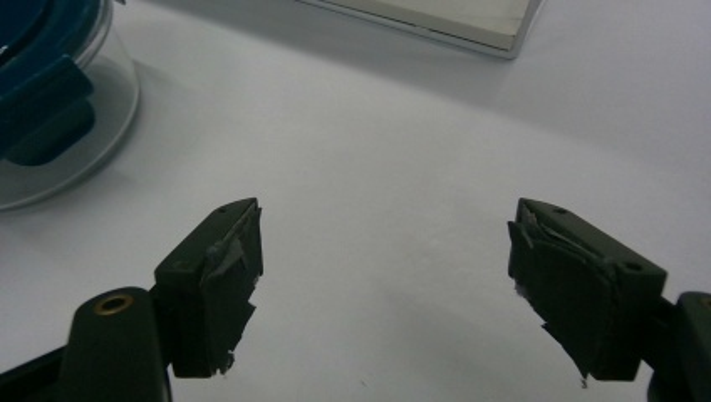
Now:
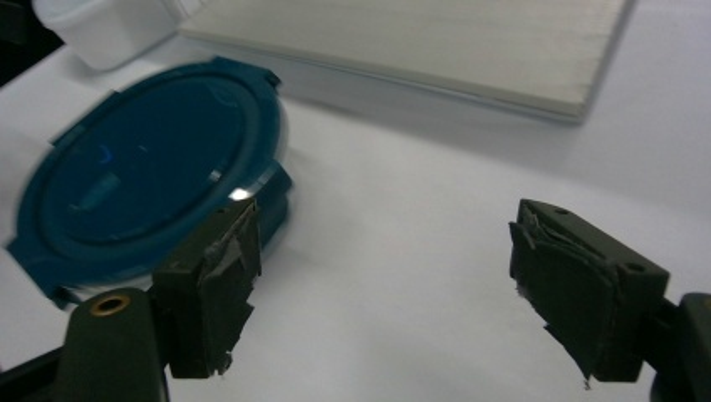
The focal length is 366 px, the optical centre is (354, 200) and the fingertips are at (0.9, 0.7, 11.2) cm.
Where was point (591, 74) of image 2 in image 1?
[525, 7]
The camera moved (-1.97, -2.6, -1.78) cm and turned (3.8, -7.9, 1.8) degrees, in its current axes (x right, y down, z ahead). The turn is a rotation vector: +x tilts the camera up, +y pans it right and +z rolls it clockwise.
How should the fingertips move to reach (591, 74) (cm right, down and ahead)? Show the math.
Same point in image 1: (525, 7)
Lens distortion: small
Without the rotation = (525, 7) rotated by (-3.8, 7.9, -1.8) degrees = (578, 18)
Shift in y = 18 - 74 = -56 px
Pixels from centre = 18 - 200 = -182 px
Depth = (focal length · move down - pixels from centre · move ahead) / shift = (366 · (-2.6) - (-182) · (-1.78)) / (-56) = (-951.6 - 323.96) / (-56) = -1275.56 / (-56) = 22.8 cm
Right of the camera ≈ 14.9 cm
Down from the camera ≈ -8.0 cm
Offset = (right, down, depth) - fingertips = (14.9, -8.0, 22.8) - (0.9, 0.7, 11.2) = (14.0, -8.7, 11.6) cm
If I closed now, would that point be between the fingertips? no
